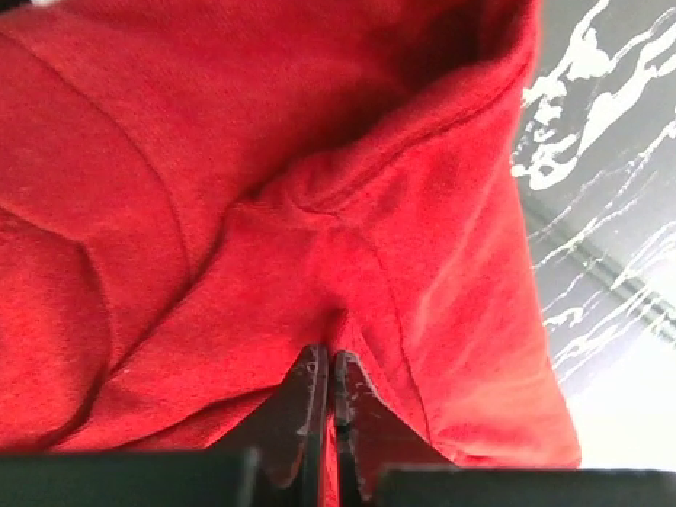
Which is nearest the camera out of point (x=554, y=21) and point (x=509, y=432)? point (x=554, y=21)
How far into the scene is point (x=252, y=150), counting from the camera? 10.4 cm
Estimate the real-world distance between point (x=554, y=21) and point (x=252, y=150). 8.7 cm
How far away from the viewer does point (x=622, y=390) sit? 52.8 cm
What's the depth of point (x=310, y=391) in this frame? 10.7 cm
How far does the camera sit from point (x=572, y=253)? 24.2 cm
